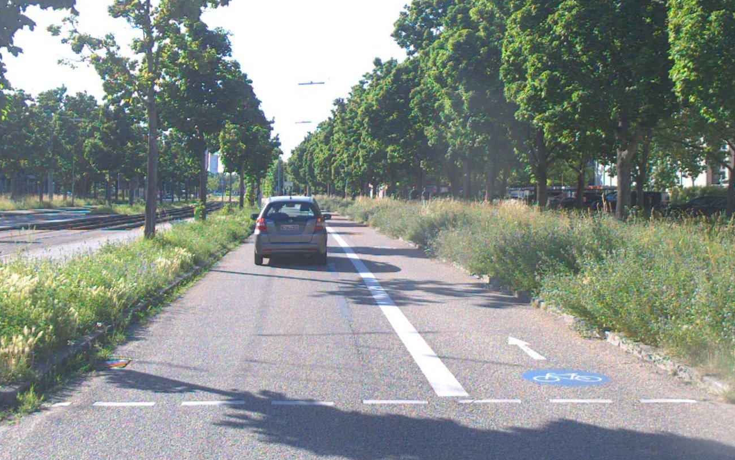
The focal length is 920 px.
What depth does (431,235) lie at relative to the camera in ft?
75.8

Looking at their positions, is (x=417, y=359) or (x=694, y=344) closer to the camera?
(x=694, y=344)

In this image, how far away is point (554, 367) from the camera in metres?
8.45

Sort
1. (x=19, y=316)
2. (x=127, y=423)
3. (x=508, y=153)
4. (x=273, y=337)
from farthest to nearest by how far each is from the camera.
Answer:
(x=508, y=153) → (x=273, y=337) → (x=19, y=316) → (x=127, y=423)

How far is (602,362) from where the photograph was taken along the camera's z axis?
28.7 ft

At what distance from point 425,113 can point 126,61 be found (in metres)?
37.2

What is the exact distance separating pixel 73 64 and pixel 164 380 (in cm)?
1423

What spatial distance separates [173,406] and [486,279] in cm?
1082

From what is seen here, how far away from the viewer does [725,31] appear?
19.3 meters

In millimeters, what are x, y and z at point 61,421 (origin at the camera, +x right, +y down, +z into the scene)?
(-2191, 1306, 6552)

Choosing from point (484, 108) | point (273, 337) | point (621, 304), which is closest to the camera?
point (621, 304)

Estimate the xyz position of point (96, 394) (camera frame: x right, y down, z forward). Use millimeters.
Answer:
(-2211, 1279, 7477)

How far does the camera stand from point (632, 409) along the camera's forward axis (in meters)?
6.81

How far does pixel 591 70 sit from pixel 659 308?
2618cm

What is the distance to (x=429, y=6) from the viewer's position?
65121 millimetres

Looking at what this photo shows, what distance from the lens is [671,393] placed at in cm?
739

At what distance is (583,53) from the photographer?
30058 millimetres

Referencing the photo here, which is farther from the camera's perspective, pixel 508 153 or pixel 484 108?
pixel 508 153

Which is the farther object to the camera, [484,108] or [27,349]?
[484,108]

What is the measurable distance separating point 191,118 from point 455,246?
49.0ft

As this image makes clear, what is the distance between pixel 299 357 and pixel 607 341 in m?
3.36

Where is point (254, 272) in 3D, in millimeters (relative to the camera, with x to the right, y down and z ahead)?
(-2313, 817, 18793)

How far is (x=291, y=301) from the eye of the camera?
1378cm
